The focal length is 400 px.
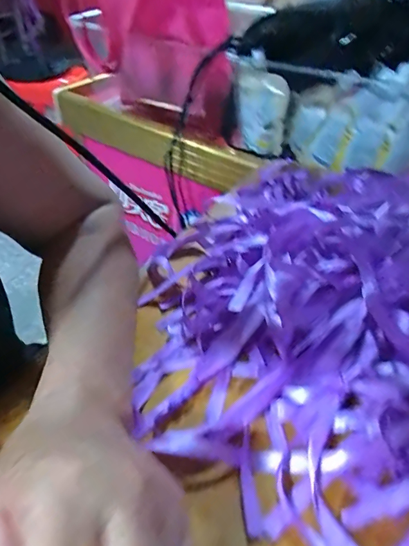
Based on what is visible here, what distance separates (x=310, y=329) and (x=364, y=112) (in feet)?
1.168

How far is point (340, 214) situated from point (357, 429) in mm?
172

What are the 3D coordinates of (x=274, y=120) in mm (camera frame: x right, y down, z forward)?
(98, -212, 559)

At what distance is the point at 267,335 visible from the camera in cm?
27.9

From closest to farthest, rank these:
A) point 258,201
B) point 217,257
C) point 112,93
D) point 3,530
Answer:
point 3,530
point 217,257
point 258,201
point 112,93

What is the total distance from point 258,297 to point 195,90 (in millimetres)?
433

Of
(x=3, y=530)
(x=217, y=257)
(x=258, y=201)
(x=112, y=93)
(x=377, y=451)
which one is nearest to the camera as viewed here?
(x=3, y=530)

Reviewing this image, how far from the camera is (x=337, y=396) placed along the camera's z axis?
0.772 ft

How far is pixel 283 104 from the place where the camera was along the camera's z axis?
54.5cm

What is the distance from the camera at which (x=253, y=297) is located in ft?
0.947

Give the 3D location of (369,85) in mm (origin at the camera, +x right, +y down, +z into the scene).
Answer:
(201, -227, 486)

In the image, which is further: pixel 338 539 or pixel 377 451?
pixel 377 451

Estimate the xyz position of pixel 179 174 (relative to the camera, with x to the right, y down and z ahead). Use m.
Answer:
(-0.041, -0.161, 0.658)

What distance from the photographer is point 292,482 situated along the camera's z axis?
8.68 inches

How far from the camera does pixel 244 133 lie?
605 millimetres

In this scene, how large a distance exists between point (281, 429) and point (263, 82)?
46.0 cm

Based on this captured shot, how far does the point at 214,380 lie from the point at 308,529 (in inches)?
3.92

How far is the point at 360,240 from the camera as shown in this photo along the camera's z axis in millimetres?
306

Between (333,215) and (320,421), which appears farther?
(333,215)

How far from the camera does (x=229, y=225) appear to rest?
1.270 ft

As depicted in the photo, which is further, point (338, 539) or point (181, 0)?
point (181, 0)

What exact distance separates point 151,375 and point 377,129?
1.389 feet

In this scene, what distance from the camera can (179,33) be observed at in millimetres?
583
